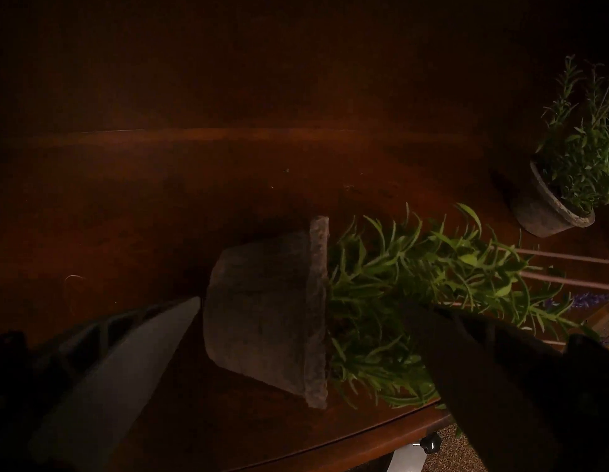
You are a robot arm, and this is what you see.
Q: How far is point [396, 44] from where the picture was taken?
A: Approx. 27.2 cm.
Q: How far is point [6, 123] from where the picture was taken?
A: Approx. 21.4 cm.
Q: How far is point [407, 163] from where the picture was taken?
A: Approx. 34.5 cm.
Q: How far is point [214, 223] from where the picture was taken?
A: Approx. 23.7 cm.
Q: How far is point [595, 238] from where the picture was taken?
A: Approx. 36.9 cm.
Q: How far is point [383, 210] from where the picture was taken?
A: Approx. 29.3 cm.
